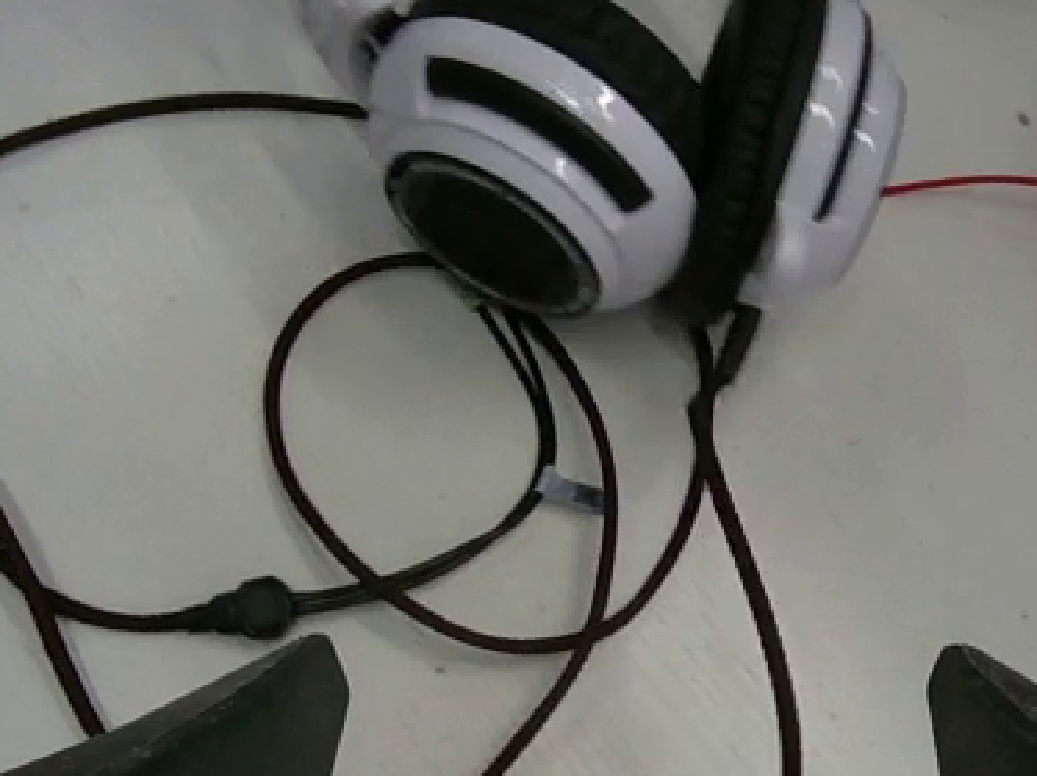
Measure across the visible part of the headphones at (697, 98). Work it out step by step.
Actual size ≈ 14.6 cm
Opposite edges: (359, 98), (905, 98)
Size in pixels = 905 − 359 = 546 px
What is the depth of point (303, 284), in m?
0.333
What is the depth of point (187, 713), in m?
0.113
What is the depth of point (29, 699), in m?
0.274
